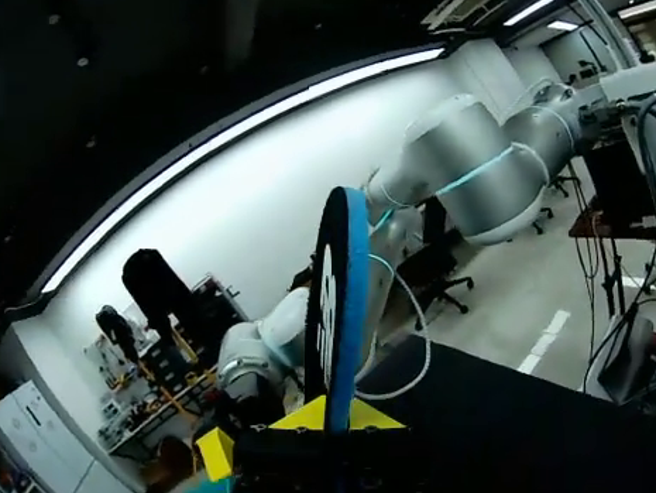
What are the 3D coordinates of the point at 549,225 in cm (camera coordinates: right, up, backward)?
(226.4, 29.4, -245.4)

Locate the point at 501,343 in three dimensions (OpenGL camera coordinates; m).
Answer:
(1.122, -0.601, -1.613)

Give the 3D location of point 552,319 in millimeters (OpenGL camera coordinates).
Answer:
(1421, -420, -1454)

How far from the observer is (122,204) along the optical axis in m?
2.377

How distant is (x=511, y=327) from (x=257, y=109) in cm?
303.0

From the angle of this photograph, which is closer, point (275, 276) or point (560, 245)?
point (560, 245)

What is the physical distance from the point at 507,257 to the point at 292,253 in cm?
221.1

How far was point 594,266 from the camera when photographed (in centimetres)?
148.7

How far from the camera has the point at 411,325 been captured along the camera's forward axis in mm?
2637

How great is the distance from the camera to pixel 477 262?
9.299 ft

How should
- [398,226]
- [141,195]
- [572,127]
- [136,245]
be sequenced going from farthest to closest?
[136,245], [141,195], [398,226], [572,127]

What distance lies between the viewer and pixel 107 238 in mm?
2690

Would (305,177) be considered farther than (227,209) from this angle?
Yes

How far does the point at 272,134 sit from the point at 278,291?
1.786 metres

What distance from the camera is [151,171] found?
2.548 m

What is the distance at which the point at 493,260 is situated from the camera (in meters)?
2.647

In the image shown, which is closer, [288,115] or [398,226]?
[398,226]

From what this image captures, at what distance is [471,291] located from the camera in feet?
7.936

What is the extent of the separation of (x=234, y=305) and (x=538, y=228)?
3.131 meters

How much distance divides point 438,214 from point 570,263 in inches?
47.59

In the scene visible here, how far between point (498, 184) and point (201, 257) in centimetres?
306.1

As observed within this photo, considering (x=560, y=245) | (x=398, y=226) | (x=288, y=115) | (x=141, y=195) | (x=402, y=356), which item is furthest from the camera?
(x=288, y=115)

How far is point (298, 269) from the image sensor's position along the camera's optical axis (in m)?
3.187
